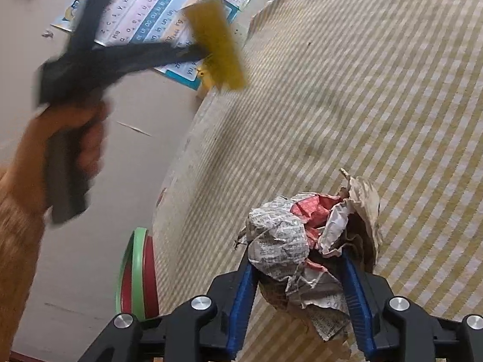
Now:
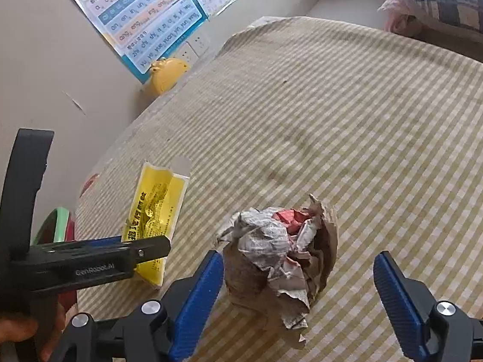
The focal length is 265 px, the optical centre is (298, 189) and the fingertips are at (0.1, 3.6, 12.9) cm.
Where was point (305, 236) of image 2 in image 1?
[332, 228]
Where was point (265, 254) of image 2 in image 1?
[278, 263]
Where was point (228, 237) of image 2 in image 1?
[244, 240]
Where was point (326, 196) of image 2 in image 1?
[369, 164]
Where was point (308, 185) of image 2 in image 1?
[346, 155]
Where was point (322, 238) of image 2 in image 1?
[359, 223]
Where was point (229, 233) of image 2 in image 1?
[244, 236]
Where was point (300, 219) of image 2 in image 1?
[328, 205]
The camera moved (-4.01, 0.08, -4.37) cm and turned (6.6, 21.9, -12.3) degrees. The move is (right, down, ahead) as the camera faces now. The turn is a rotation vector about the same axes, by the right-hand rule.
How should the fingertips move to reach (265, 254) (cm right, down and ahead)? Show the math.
Same point in image 1: (278, 263)
Lens distortion: small
Corrected for the turn = (278, 263) rotated by (-6.6, -21.9, 12.3) degrees = (142, 290)
Parallax in x = 142 - 265 = -123 px
Pixels from centre = 142 - 298 = -156 px
Depth = (focal length * move right - pixels from centre * move ahead) / parallax = (265 * (-4.01) - (-156) * (-4.37)) / (-123) = (-1062.65 - 681.72) / (-123) = -1744.37 / (-123) = 14.2 cm
Right of the camera = (x - centre x) * depth / focal length = (265 - 298) * 14.2 / 265 = -1.8 cm
Down from the camera = (y - centre y) * depth / focal length = (254 - 189) * 14.2 / 265 = 3.5 cm
Offset = (right, down, depth) - fingertips = (-1.8, 3.5, 14.2) - (0.1, 3.6, 12.9) = (-1.9, -0.1, 1.3) cm
Between the fingers? maybe
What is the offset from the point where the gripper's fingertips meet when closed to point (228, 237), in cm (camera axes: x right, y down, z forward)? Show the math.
Same point in image 1: (244, 240)
Lens distortion: small
Corrected for the turn = (244, 240) rotated by (-6.6, -21.9, 12.3) degrees = (103, 257)
Parallax in x = 103 - 228 = -125 px
Pixels from centre = 103 - 298 = -195 px
Depth = (focal length * move right - pixels from centre * move ahead) / parallax = (265 * (-4.01) - (-195) * (-4.37)) / (-125) = (-1062.65 - 852.15) / (-125) = -1914.8 / (-125) = 15.3 cm
Right of the camera ~ -4.2 cm
Down from the camera ~ 2.9 cm
Offset = (right, down, depth) - fingertips = (-4.2, 2.9, 15.3) - (0.1, 3.6, 12.9) = (-4.3, -0.7, 2.4) cm
Between the fingers? no
